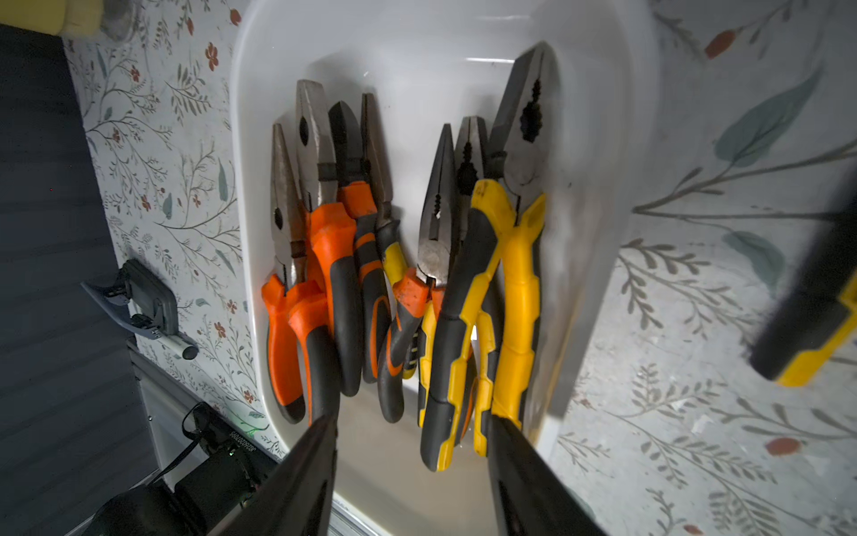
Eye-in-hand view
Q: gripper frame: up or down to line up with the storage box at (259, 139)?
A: Up.
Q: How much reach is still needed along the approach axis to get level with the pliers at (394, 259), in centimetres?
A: About 10.1cm.
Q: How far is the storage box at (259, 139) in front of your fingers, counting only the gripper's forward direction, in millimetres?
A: About 96mm.
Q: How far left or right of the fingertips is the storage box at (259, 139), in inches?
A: Left by 3.1in.
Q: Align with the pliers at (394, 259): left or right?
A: Left.
